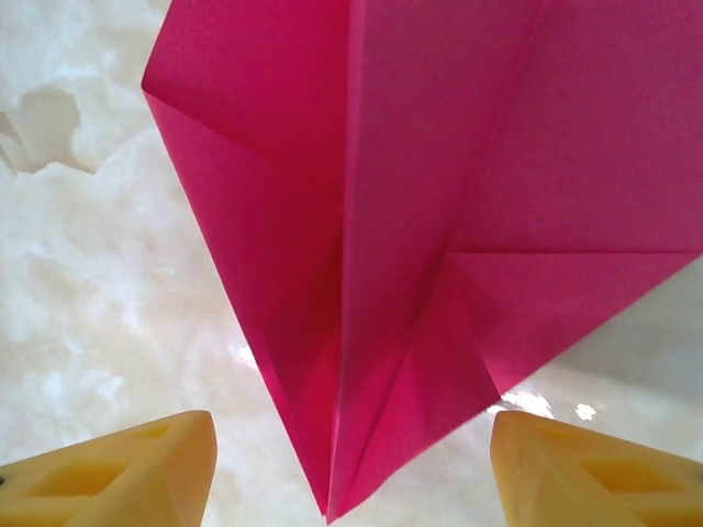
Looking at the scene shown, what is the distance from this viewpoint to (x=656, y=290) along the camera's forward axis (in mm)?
99

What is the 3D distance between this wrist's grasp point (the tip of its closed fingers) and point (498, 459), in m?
0.030

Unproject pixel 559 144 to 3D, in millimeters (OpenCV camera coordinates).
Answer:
(47, -28, 97)

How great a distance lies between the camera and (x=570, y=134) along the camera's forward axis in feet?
0.314

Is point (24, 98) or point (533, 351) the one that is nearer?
point (533, 351)

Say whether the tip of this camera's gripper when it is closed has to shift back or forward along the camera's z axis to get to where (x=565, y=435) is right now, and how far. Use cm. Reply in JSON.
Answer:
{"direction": "back", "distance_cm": 1.7}

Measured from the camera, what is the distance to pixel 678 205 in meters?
0.093

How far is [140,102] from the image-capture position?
4.94 inches

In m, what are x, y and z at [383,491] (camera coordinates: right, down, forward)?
(0.010, 0.070, 0.134)

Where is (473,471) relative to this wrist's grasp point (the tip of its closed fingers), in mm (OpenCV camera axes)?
(34, 23, 30)

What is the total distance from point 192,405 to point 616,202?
0.141 m

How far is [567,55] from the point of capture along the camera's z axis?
92 millimetres

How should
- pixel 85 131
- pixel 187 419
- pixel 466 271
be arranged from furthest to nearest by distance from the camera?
pixel 85 131
pixel 466 271
pixel 187 419

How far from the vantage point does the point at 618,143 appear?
0.094m

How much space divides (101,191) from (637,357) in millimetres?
160

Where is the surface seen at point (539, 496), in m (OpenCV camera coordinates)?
(0.031, 0.038, 0.071)

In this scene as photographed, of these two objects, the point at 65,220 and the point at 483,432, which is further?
the point at 65,220

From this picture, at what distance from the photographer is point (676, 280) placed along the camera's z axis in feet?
0.320

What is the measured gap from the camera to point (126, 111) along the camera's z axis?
0.128 metres

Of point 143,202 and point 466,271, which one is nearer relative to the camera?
point 466,271

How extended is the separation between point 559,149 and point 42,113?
153 mm

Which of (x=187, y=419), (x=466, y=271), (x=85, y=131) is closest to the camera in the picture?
(x=187, y=419)

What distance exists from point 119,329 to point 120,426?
0.041m

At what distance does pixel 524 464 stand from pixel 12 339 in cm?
18.7

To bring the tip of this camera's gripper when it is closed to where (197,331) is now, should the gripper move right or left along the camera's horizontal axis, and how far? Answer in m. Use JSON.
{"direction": "left", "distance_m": 0.051}

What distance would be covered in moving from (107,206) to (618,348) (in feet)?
0.503

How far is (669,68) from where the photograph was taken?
0.088 metres
